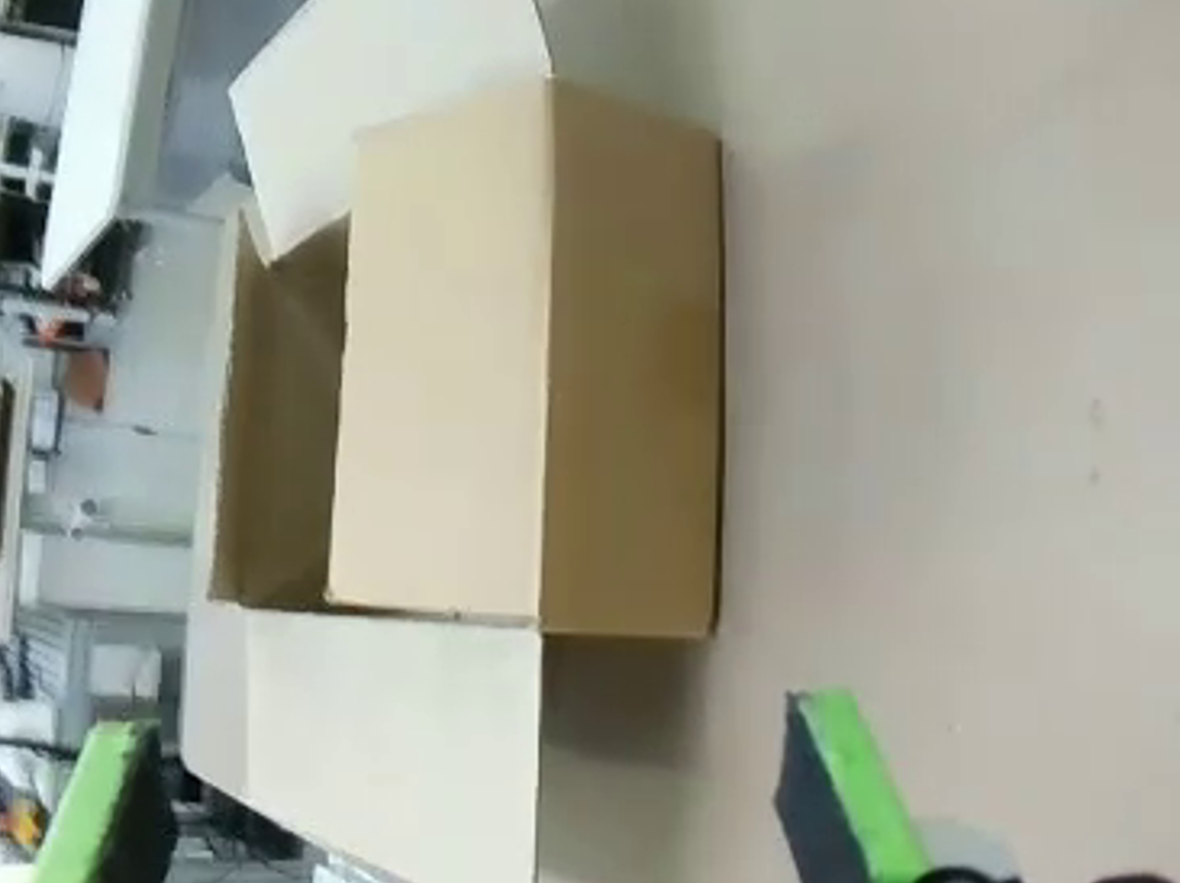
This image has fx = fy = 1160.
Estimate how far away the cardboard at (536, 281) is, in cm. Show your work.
True span ≈ 23.4 cm
Endpoints: (520, 615), (546, 81)
Span in the image = √((546 - 520)² + (615 - 81)²) = 535 px
Depth = focal length · true span / span in the image = 1160 · 23.4 / 535 = 50.7 cm
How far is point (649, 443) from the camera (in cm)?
50.4
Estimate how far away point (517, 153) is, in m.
0.510
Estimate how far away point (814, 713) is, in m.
0.129
